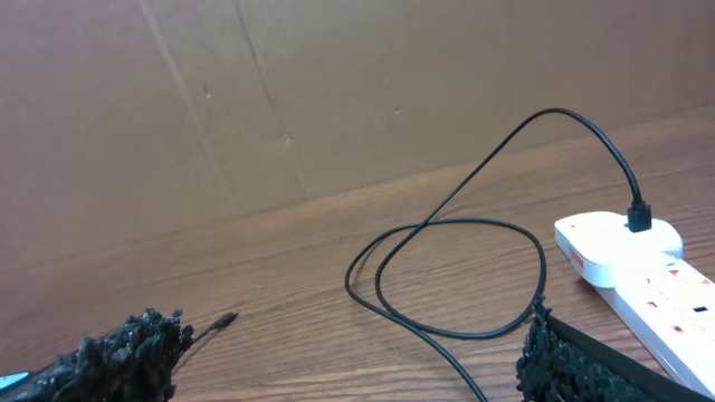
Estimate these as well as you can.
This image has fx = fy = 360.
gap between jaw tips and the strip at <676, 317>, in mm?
I'd put it at 265mm.
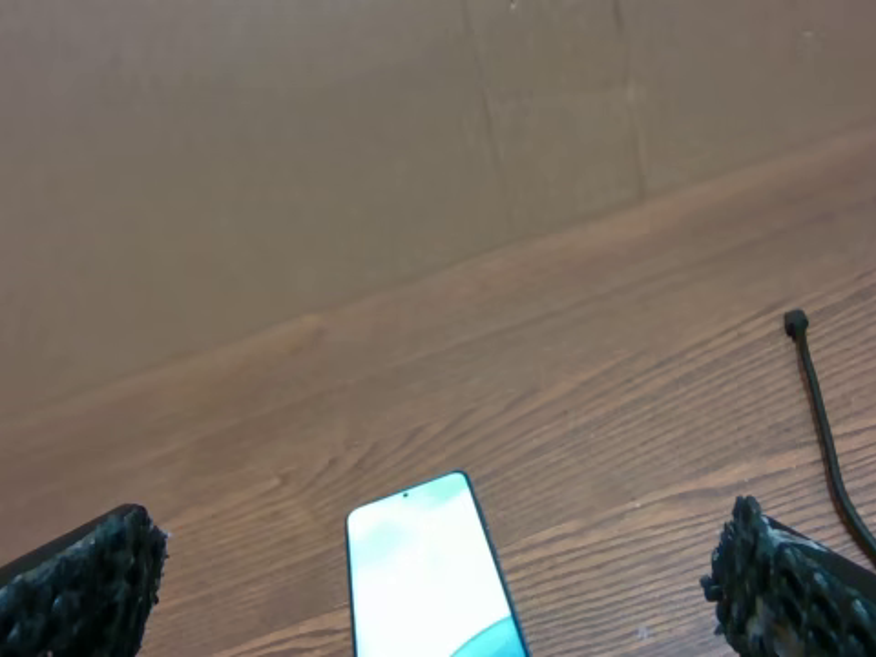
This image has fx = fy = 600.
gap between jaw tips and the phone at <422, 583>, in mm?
I'd put it at 214mm.
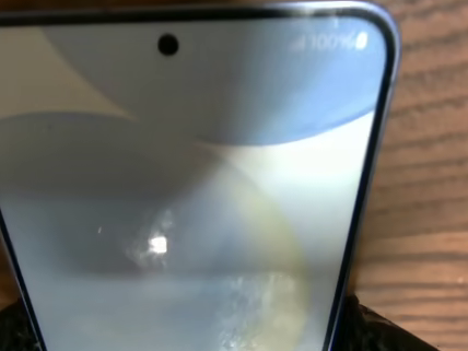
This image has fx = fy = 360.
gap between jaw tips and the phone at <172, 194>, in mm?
I'd put it at 40mm.
